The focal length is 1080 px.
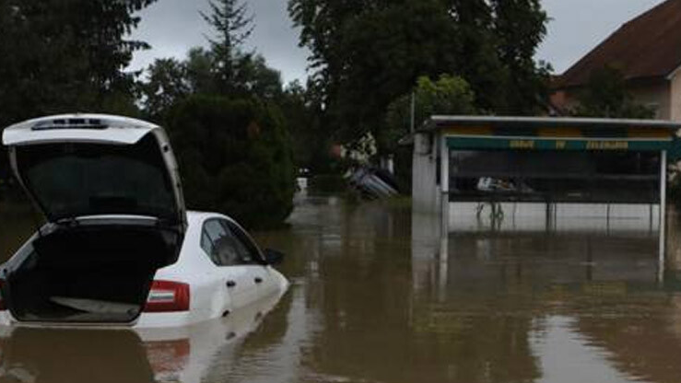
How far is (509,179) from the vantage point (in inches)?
1241

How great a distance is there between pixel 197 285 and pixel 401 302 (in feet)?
13.7

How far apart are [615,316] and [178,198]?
17.0 ft

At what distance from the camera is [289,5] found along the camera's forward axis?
49.2m

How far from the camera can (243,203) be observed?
23634 mm

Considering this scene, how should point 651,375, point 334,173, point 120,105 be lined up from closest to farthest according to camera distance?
point 651,375 < point 120,105 < point 334,173

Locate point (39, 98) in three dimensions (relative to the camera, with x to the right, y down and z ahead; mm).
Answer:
(-8575, -2654, 31137)

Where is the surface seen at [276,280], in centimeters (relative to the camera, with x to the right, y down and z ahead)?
(-73, 103, 1248)

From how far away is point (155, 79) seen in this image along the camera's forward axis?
2621 inches

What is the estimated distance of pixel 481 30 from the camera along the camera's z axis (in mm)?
43752

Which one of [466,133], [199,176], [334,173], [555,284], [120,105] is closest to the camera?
[555,284]

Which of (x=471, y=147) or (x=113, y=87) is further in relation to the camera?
(x=113, y=87)

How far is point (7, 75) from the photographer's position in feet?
104

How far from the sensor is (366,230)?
87.5ft

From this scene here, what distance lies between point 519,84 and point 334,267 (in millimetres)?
29938

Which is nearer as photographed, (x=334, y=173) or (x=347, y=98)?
(x=347, y=98)

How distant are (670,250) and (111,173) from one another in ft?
48.3

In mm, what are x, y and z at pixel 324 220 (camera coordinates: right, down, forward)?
(-450, 837, 31147)

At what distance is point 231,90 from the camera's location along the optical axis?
197 feet

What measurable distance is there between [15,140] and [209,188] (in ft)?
48.1

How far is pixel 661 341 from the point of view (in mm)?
10081

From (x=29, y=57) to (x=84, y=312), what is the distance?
23249mm

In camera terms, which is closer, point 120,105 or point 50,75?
point 50,75
